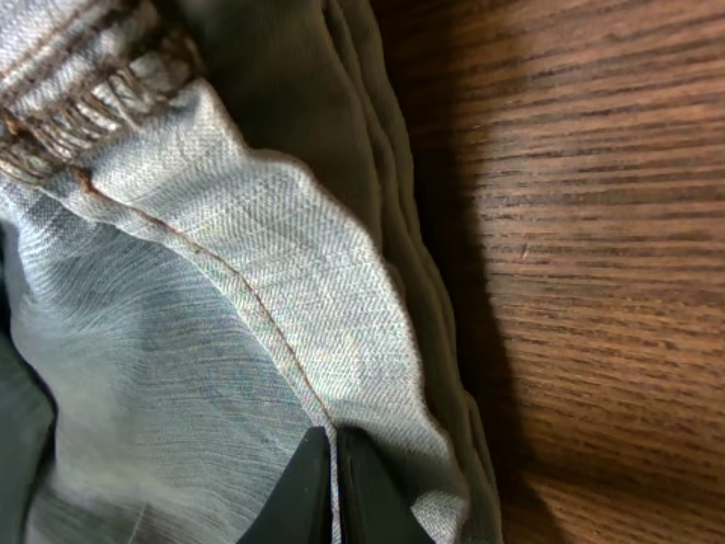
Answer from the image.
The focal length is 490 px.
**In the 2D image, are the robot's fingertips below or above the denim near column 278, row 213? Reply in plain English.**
The robot's fingertips appear below the denim near column 278, row 213 in the 2D image.

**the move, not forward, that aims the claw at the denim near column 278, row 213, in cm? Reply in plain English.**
Jog 1.0 centimetres to the left and 4.8 centimetres up.

